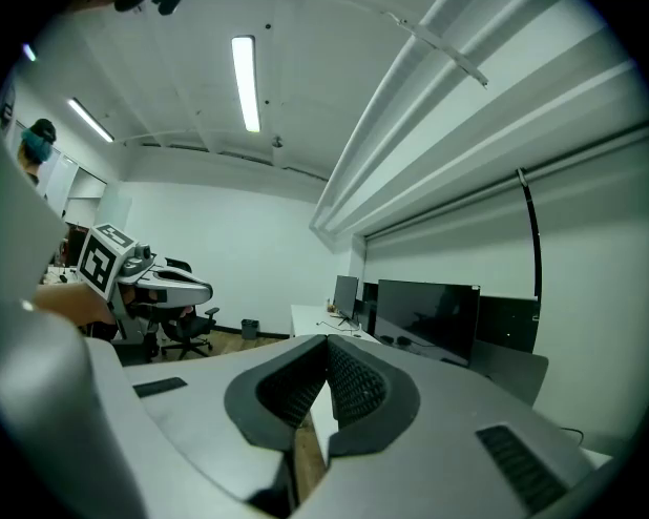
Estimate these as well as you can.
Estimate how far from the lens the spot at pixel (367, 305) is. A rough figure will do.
1.3 meters

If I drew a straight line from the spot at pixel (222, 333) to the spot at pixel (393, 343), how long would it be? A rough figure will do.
2.7 meters

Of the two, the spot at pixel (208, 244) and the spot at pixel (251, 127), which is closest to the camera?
the spot at pixel (251, 127)

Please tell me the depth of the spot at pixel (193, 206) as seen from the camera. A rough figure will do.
2.4 meters

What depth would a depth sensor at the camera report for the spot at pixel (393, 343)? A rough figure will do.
0.7 meters

